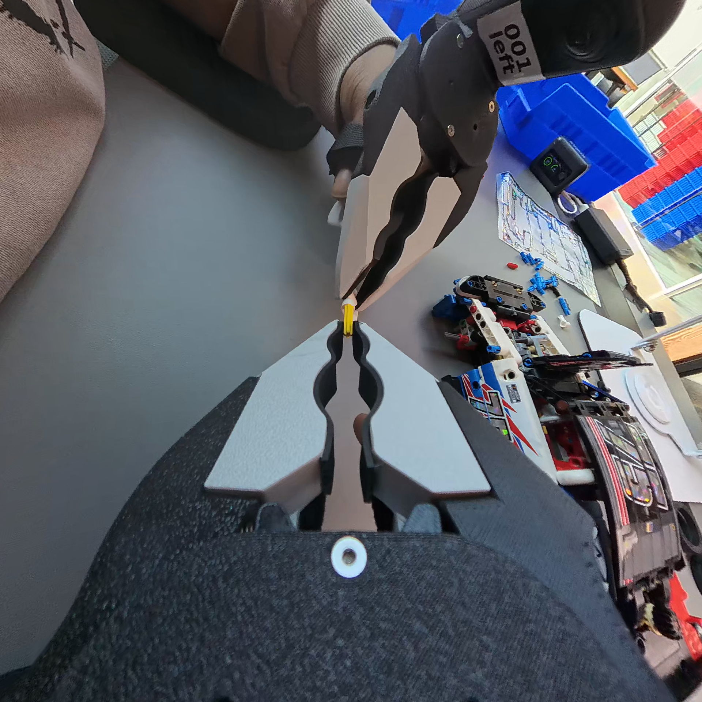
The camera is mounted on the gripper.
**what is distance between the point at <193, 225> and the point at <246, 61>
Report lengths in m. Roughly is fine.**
0.16 metres

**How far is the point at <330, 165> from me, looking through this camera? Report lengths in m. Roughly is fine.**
0.18 metres

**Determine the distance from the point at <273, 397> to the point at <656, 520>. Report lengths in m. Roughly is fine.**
0.23 metres

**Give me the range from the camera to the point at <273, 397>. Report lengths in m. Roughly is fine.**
0.09 metres

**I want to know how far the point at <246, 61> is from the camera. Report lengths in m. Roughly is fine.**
0.23 metres

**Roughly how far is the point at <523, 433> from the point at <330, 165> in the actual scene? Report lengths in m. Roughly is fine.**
0.21 metres

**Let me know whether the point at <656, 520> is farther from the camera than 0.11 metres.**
yes

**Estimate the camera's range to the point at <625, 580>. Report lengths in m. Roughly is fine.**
0.15 metres

